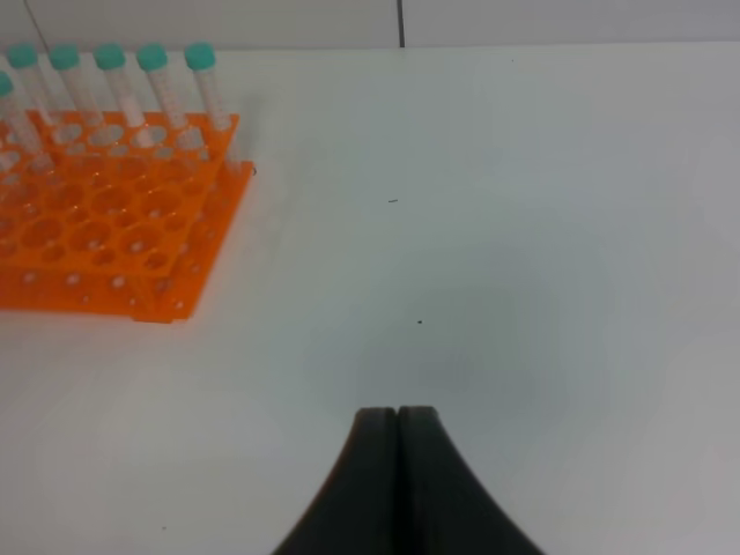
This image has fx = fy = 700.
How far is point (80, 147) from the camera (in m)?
0.560
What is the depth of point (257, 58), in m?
0.715
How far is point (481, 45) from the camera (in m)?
0.697
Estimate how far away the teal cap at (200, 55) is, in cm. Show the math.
Physical size ≈ 1.9 cm
Endpoints: (186, 59), (214, 53)
Size in pixels = √((214 − 186)² + (59 − 53)²) = 29 px
Distance = focal length × physical size / size in pixels = 700 × 1.9 / 29 = 45.9 cm
